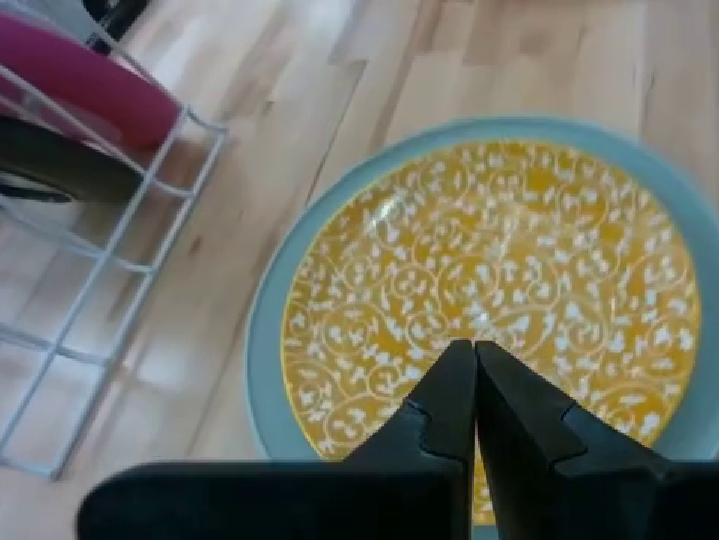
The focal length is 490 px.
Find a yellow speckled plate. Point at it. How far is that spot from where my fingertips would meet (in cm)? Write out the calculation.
Where the fingertips would meet: pixel (475, 361), depth ≈ 11.0 cm
Yellow speckled plate: pixel (507, 245), depth ≈ 27.8 cm
Forward = object depth − fingertip depth = 27.8 − 11.0 = 16.8 cm
Right of the fingertips ≈ 3.4 cm
Down from the fingertips ≈ -3.6 cm
Distance = √(forward² + right² + down²) = √(16.8² + 3.4² + (-3.6)²) = 17.5 cm
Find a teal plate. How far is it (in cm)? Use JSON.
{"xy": [694, 435], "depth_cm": 20.1}
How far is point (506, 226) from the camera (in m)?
0.285
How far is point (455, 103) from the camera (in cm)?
36.5
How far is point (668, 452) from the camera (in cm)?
20.1
